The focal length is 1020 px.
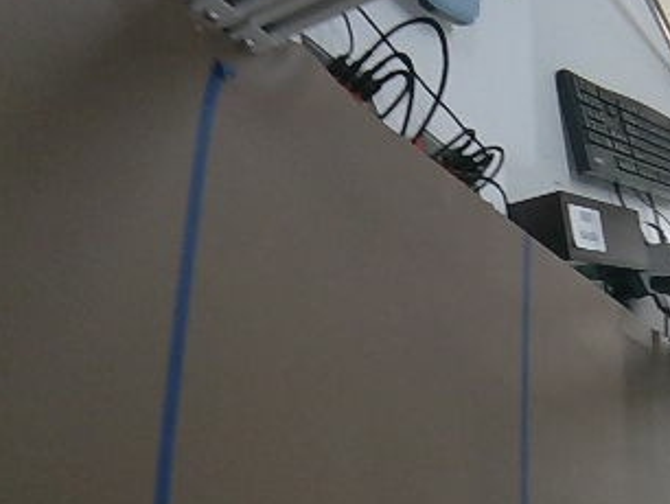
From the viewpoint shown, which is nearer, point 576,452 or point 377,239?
point 377,239

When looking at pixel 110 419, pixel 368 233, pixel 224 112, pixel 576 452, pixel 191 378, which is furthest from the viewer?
pixel 576 452

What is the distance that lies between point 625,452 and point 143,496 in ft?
2.067

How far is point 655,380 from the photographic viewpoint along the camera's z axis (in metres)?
1.133

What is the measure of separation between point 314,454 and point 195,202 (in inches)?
7.15

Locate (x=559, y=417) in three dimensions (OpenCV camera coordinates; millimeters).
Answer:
(212, 156, 942)

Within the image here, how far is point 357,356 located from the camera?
28.66 inches

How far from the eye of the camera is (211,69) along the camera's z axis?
675 mm

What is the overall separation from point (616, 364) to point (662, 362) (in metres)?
0.132

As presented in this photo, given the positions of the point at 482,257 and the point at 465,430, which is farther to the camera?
the point at 482,257

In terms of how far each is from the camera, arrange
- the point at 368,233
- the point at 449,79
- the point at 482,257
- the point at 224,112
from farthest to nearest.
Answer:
the point at 449,79, the point at 482,257, the point at 368,233, the point at 224,112

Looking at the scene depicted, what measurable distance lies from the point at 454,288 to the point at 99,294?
0.359 meters

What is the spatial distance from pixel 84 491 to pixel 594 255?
764 mm

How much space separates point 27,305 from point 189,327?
4.19 inches

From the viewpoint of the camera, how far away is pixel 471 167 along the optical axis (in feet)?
3.381

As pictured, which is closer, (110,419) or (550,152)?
(110,419)

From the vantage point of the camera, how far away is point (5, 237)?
1.749ft

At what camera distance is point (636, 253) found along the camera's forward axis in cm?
124.6

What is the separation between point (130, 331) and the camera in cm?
58.0

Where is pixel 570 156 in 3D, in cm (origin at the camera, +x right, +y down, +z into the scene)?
(30.8, -12.5, 131.9)

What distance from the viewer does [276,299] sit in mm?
676

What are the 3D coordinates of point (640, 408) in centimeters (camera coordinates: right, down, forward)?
(33.6, 17.2, 108.6)

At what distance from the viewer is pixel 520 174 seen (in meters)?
1.198
